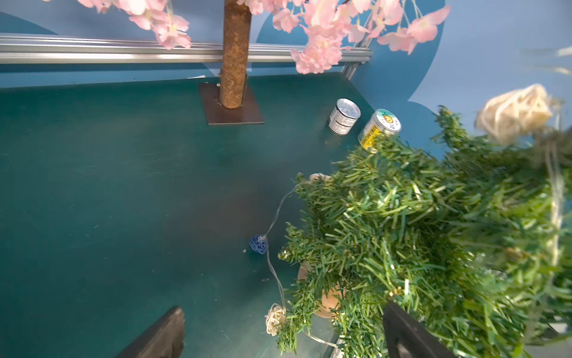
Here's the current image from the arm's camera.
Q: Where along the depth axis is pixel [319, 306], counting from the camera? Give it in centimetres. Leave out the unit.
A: 19.0
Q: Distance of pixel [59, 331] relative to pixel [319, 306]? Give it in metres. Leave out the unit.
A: 0.326
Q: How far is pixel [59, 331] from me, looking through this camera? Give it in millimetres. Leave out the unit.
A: 249
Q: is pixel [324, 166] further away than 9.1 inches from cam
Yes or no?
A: Yes.
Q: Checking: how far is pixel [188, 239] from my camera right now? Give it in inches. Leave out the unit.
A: 13.4
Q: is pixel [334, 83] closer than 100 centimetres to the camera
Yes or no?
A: Yes.
